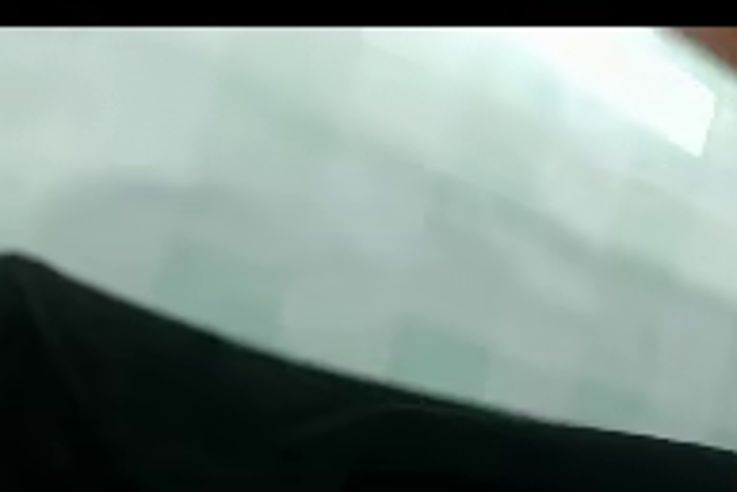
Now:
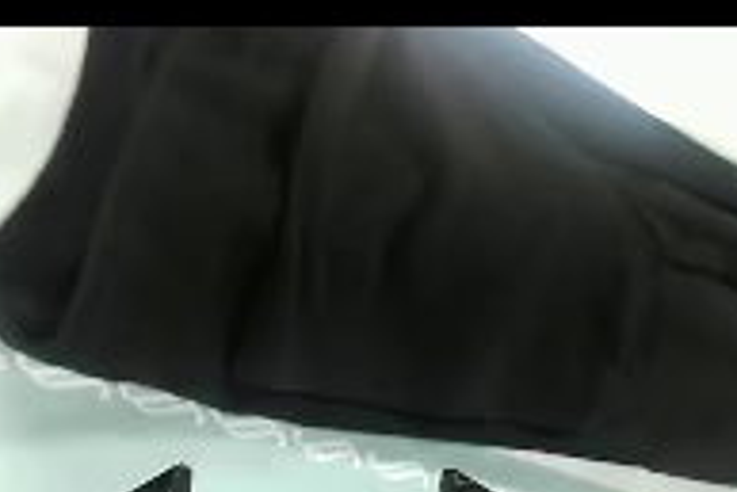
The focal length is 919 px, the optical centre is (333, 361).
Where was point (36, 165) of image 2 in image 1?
out of view
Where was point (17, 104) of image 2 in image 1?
out of view
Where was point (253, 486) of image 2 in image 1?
out of view
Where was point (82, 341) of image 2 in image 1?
out of view
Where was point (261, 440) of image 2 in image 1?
out of view
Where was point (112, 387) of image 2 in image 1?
out of view
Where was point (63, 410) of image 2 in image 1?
out of view
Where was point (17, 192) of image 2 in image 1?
out of view
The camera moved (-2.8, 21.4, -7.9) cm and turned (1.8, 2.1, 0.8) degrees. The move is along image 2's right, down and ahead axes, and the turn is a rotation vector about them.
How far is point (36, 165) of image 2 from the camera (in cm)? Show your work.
Match in image 1: out of view, so can't triangulate
Depth by eye ≈ 29.0 cm
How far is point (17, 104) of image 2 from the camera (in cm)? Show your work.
Match in image 1: out of view, so can't triangulate
Depth by eye ≈ 28.8 cm
